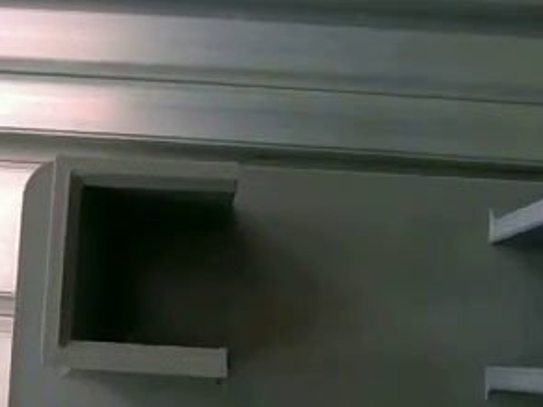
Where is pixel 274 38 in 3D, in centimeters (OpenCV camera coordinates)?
(0.0, -4.0, 18.9)

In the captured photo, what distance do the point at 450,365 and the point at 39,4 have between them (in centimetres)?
13.2

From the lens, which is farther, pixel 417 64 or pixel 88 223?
pixel 417 64

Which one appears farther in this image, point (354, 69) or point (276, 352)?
point (354, 69)

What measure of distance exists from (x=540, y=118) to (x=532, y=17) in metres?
0.026

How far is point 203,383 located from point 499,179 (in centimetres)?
8.7

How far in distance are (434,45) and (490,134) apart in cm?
2.6

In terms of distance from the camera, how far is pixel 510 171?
0.625ft

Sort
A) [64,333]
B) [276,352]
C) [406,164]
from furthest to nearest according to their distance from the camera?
[406,164]
[276,352]
[64,333]

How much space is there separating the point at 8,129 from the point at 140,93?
0.034 metres

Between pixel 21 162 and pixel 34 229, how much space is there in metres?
0.021

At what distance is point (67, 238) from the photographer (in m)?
0.129

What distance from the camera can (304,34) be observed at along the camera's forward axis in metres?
0.191

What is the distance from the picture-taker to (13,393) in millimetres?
159

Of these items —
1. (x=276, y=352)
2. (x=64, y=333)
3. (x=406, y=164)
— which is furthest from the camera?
(x=406, y=164)

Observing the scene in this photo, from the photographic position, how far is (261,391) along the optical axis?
0.544 feet

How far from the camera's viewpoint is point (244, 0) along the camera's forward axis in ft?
0.630

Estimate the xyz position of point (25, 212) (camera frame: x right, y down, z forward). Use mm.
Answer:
(-57, 2, 167)

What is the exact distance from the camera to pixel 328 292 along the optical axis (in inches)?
6.77

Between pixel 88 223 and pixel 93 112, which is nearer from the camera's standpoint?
pixel 88 223

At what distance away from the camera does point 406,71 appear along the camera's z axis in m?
0.192

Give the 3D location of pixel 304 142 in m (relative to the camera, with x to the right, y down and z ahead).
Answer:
(0.007, -0.014, 0.185)

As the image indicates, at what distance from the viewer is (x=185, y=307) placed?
167 mm
